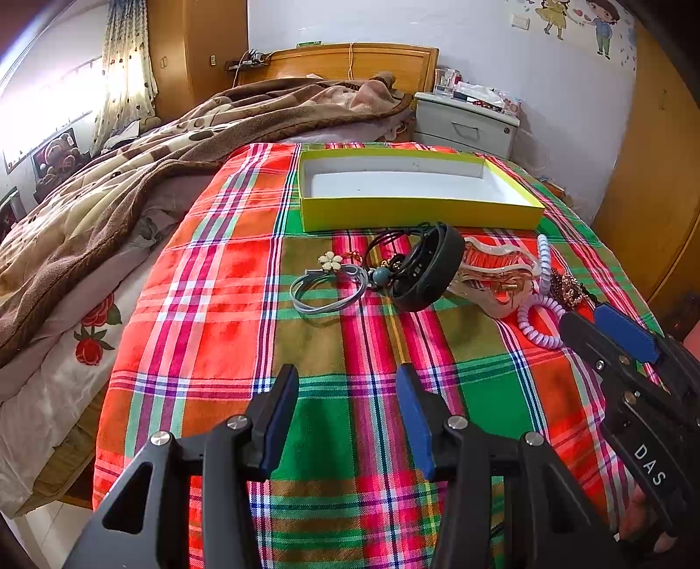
What's the distance from my viewpoint to the spot at pixel (368, 232)?
237 mm
What's the camera's distance to the spot at pixel (309, 507)?
98 mm
Estimate how far from the lens the spot at pixel (353, 75) is.
1101 mm
